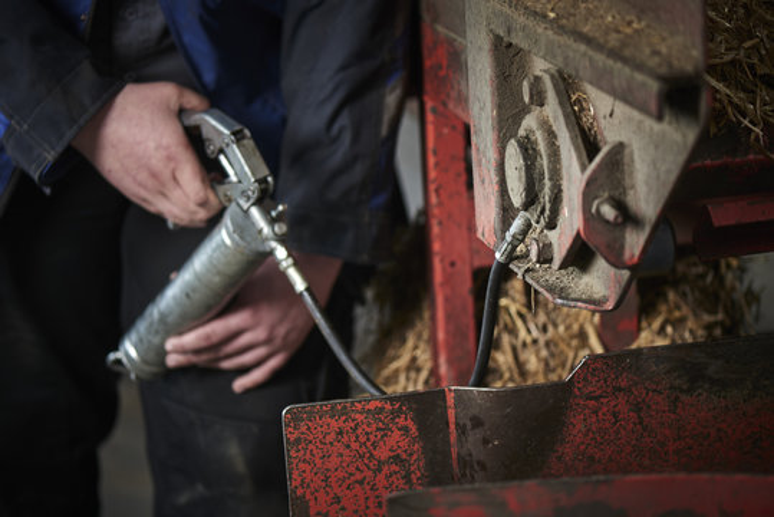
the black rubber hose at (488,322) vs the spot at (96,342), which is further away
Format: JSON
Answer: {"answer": "spot at (96,342)"}
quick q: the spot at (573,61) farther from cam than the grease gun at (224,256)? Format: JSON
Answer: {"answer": false}
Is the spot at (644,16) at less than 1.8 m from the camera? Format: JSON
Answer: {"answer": true}
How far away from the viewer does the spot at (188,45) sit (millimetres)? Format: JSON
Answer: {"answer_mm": 1562}
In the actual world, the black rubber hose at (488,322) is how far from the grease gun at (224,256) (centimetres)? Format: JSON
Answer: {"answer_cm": 38.7}
